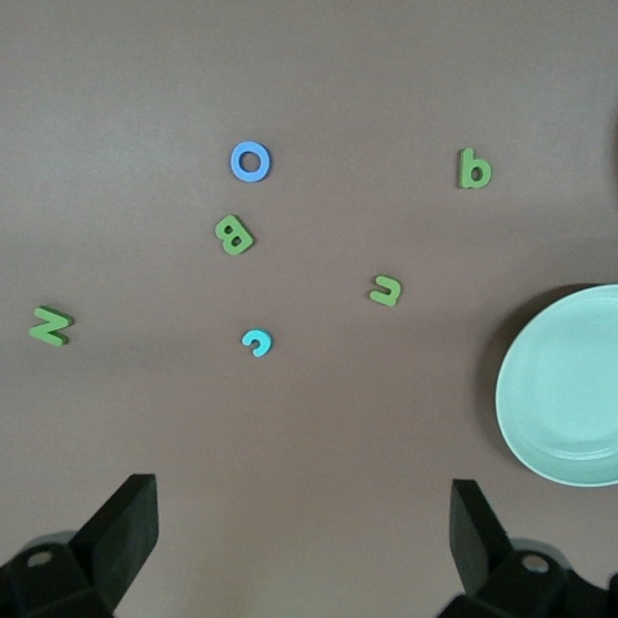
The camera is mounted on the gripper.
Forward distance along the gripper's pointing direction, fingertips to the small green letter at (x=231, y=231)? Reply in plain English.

The small green letter at (x=231, y=231) is 28.6 cm ahead.

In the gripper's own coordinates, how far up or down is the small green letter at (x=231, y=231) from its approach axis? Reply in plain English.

Move 11.1 cm up.

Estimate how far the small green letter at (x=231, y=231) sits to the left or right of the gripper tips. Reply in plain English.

Looks like 8.3 cm to the left.

